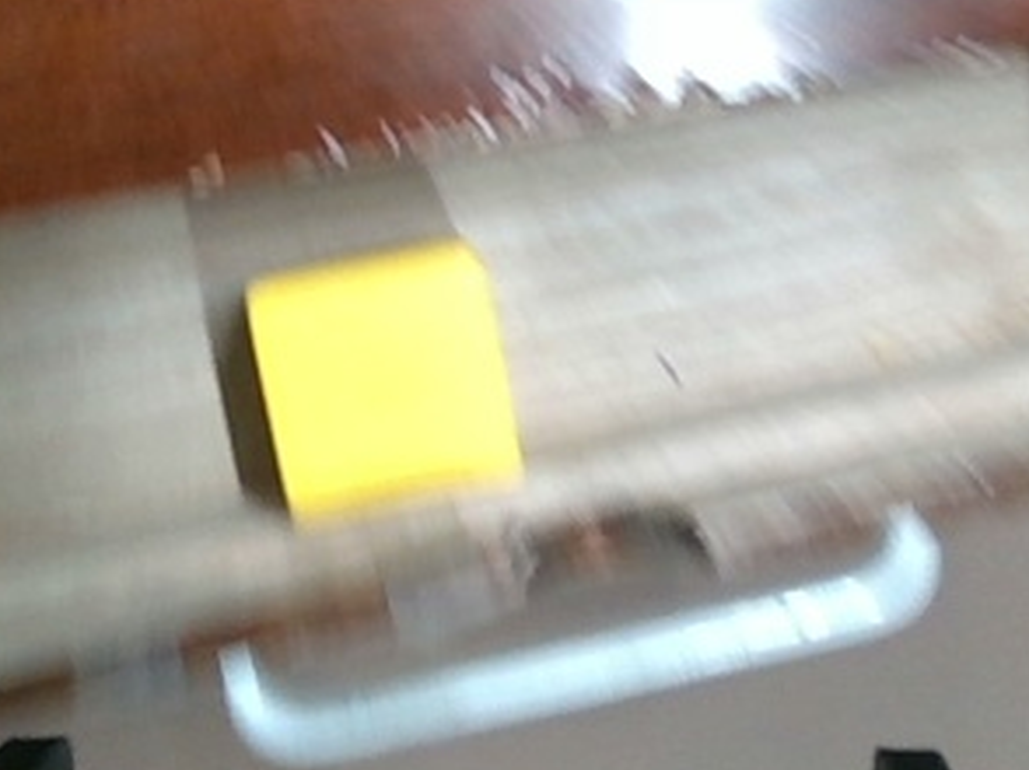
Would someone who claims the white handle lies right of the image centre be mistaken? Answer: yes
Would the white handle sit on the right once the photo is rotated through 180 degrees? Answer: yes
If you scatter-plot the objects' pixel coordinates on matplotlib's default y-up axes without inverting them, which of the white handle or the yellow block near [376, 351] is plotted lower? Answer: the yellow block
